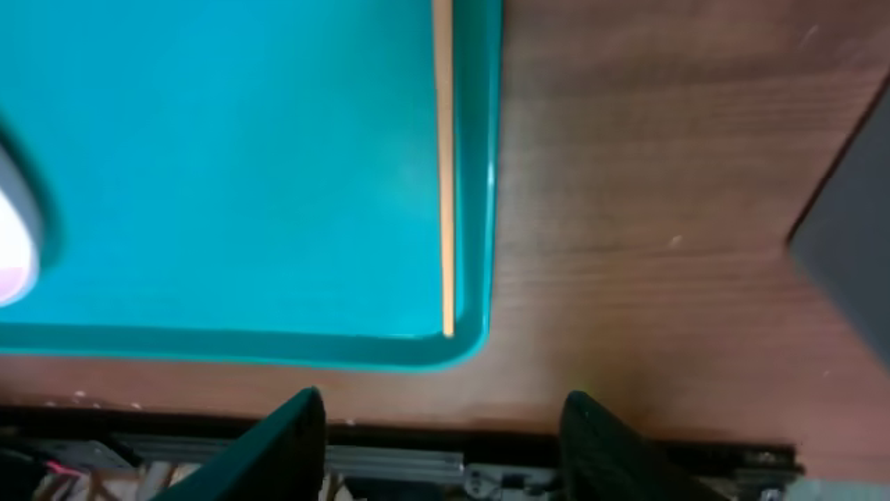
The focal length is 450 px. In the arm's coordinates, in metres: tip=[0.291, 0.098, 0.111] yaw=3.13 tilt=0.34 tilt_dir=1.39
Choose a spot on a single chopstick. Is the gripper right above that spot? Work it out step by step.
Single chopstick: at (442, 167)
Where the gripper would land: (459, 136)
Gap right in the image ≈ -0.007 m
Gap up in the image ≈ -0.015 m
Image right, in the arm's axes = (cos(yaw), sin(yaw)) = (cos(3.13), sin(3.13)) = (-1.000, 0.012)
Image up, in the arm's axes = (-sin(yaw), cos(yaw)) = (-0.012, -1.000)
Move = gap right × image right + gap up × image up = -0.007 × (-1.000, 0.012) + (-0.015) × (-0.012, -1.000) = (0.007, 0.015) m
New position = tip + move = (0.291, 0.098) + (0.007, 0.015) = (0.298, 0.113) m
Distance to move = √(0.007² + 0.015²) = 0.017 m
Lined up (within 0.02 m)? 0.017 < 0.02, so yes
